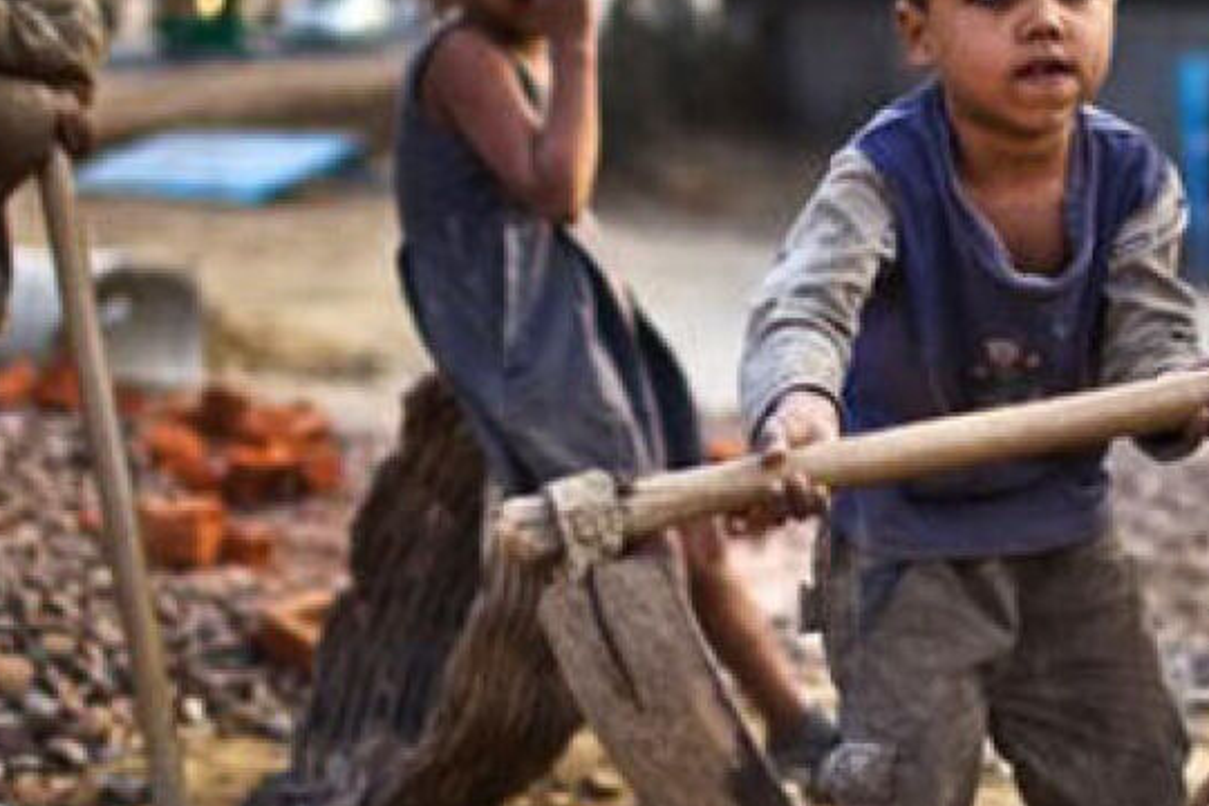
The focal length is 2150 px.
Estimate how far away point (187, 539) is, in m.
5.586
